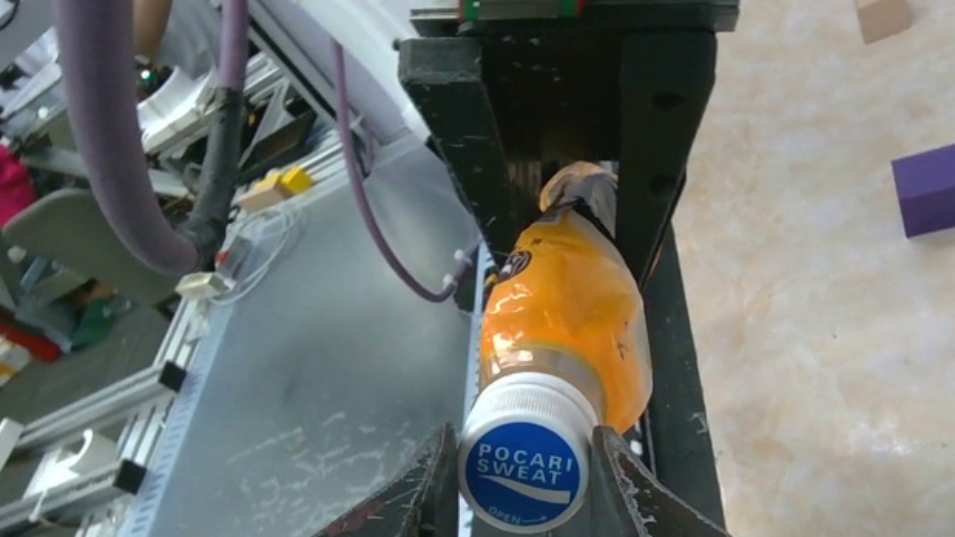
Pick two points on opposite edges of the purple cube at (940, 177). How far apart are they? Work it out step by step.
Physical size ≈ 4.3 cm
Opposite edges: (934, 150), (952, 226)
Apparent size = √((952 - 934)² + (226 - 150)²) = 78 px
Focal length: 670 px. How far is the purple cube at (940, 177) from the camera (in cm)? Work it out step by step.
Depth = focal length · physical size / apparent size = 670 · 4.3 / 78 = 36.9 cm
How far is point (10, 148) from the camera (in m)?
2.42
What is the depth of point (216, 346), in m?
0.72
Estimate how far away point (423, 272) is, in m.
0.60
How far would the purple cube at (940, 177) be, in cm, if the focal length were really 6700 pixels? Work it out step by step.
Depth = focal length · physical size / apparent size = 6700 · 4.3 / 78 = 369.4 cm
